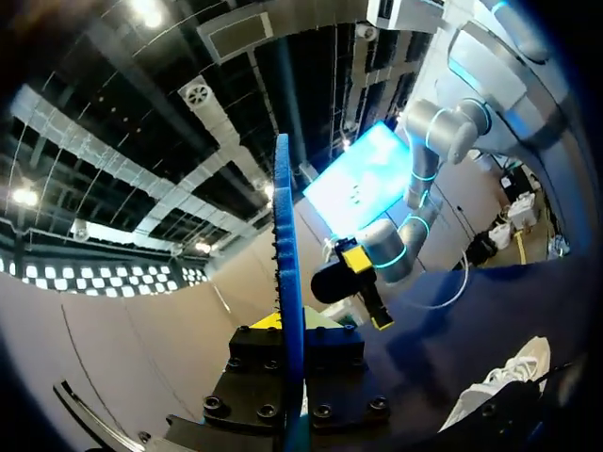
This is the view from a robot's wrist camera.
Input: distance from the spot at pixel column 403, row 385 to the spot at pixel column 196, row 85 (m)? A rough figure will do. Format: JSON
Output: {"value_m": 4.44}
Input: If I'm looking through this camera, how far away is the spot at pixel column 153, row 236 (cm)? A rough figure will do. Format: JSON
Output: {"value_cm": 498}
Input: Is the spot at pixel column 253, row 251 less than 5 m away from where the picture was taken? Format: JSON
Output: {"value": true}
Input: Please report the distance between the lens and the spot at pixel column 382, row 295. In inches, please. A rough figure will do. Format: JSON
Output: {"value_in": 81}
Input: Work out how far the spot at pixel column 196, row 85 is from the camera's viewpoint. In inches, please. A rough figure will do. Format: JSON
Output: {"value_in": 103}
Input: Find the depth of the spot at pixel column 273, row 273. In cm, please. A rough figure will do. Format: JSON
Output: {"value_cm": 246}
